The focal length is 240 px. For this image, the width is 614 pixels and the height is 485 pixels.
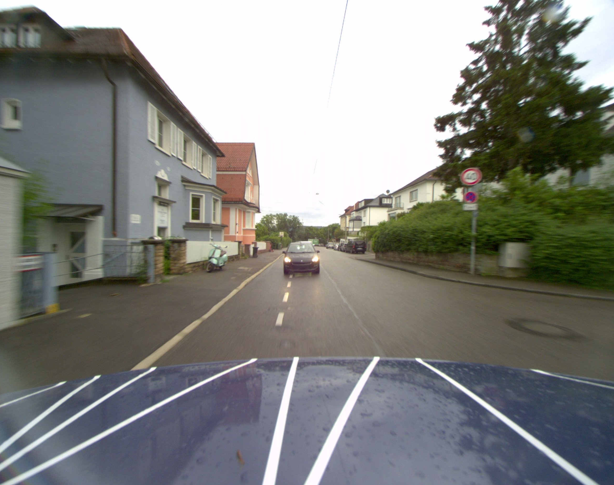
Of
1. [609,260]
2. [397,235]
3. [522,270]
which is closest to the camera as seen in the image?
[609,260]

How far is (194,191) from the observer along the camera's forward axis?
12.9 metres

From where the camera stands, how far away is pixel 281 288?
8.18m

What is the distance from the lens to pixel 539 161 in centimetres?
1108

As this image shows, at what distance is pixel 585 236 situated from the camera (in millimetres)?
6602

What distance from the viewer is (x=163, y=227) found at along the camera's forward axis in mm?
10596

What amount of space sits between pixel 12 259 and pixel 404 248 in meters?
14.8

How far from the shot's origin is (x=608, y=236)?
6.40 metres

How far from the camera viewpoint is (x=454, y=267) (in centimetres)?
977

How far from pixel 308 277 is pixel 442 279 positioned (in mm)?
5199

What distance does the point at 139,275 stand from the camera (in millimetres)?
6674

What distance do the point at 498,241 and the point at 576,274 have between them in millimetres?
1883

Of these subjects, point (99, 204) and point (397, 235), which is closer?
point (99, 204)

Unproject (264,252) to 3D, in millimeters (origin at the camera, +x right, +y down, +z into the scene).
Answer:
(-5094, 1216, 27708)

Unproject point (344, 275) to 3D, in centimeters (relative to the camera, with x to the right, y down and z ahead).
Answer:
(167, 153, 1104)

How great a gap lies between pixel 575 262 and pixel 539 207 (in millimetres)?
2684

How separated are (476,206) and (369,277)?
17.4ft

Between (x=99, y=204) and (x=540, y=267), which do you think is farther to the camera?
(x=99, y=204)

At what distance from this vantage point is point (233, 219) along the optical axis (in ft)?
75.9

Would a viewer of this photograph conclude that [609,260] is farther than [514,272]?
No

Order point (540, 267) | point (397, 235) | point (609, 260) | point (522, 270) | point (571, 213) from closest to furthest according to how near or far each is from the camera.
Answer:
point (609, 260) → point (540, 267) → point (522, 270) → point (571, 213) → point (397, 235)

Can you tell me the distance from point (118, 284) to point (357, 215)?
71006 mm

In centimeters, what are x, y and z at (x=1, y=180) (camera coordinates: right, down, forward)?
(-427, -86, 312)
